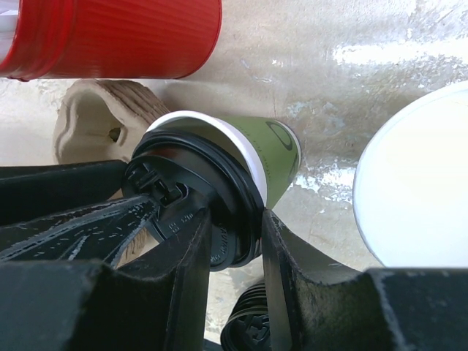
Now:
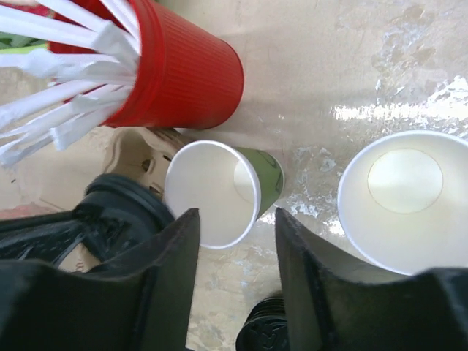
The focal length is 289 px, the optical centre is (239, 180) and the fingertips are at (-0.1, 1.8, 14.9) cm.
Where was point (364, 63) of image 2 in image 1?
out of view
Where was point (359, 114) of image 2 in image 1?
[380, 53]
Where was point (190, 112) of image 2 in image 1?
[146, 55]
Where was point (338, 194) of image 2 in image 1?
[359, 173]
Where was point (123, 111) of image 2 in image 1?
[14, 59]
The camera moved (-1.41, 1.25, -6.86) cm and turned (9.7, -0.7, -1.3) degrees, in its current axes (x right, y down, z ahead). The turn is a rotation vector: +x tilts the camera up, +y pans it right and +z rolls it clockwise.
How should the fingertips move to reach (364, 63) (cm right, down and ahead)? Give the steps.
In image 1: out of view, so can't triangulate
Estimated depth ≈ 26.6 cm
Right of the camera = (x - centre x) · depth / focal length = (364 - 239) · 26.6 / 289 = 11.5 cm
Down from the camera = (y - centre y) · depth / focal length = (63 - 180) · 26.6 / 289 = -10.8 cm
From the fingertips = (right, down, depth) - fingertips = (11.5, -10.8, 26.6) - (-0.1, 1.8, 14.9) = (11.6, -12.6, 11.7) cm
Would the fingertips close on that exact spot? no
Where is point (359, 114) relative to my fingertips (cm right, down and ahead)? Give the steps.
In image 1: (380, 53)
Lens distortion: small
Corrected for the turn = (380, 53) rotated by (-9.7, 0.7, 1.3) degrees = (379, 110)
Disparity in x = 379 - 359 = 20 px
Pixels from centre = 379 - 239 = 140 px
Depth = (focal length · move right - pixels from centre · move ahead) / disparity = (289 · (-1.41) - 140 · (-6.86)) / 20 = (-407.49 - (-960.4)) / 20 = 552.91 / 20 = 27.6 cm
Right of the camera = (x - centre x) · depth / focal length = (359 - 239) · 27.6 / 289 = 11.5 cm
Down from the camera = (y - centre y) · depth / focal length = (114 - 180) · 27.6 / 289 = -6.3 cm
From the fingertips = (right, down, depth) - fingertips = (11.5, -6.3, 27.6) - (-0.1, 1.8, 14.9) = (11.6, -8.1, 12.7) cm
Would the fingertips close on that exact spot? no
